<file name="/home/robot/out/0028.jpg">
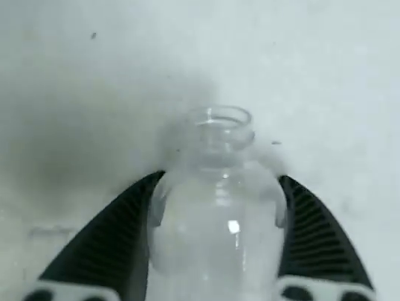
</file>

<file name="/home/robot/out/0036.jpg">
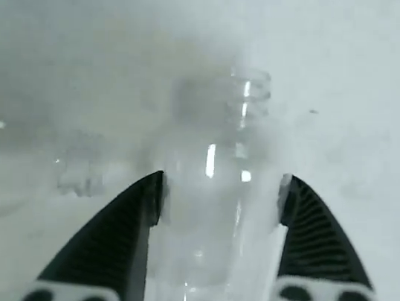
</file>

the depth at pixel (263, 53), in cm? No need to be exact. 11 cm or so.
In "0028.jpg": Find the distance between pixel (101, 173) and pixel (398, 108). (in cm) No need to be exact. Estimated: 10 cm.
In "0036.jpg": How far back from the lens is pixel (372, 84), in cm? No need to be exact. Maybe 11 cm.
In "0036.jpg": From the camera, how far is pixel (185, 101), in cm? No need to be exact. The depth is 12 cm.
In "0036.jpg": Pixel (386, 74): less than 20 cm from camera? yep
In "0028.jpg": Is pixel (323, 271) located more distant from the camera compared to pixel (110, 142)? nope
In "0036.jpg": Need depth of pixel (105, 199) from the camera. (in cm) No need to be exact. Roughly 13 cm.
